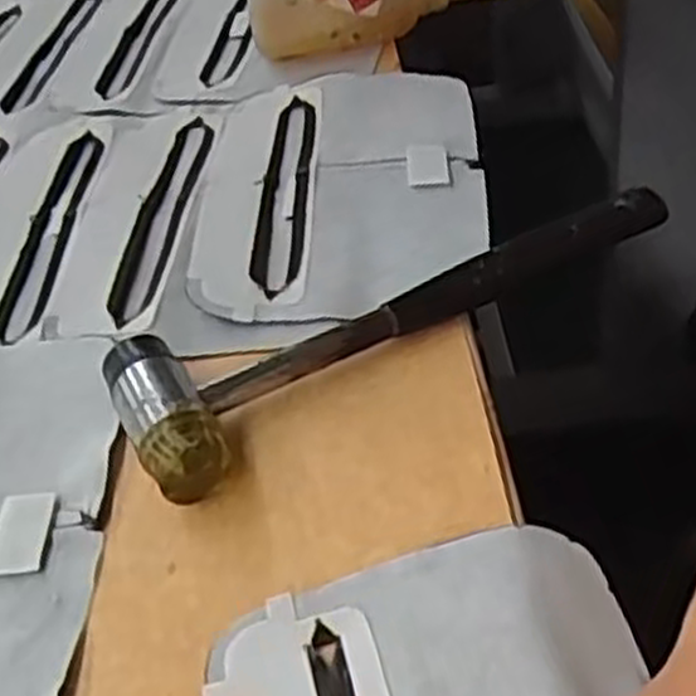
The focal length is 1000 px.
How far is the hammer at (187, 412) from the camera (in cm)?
39.7
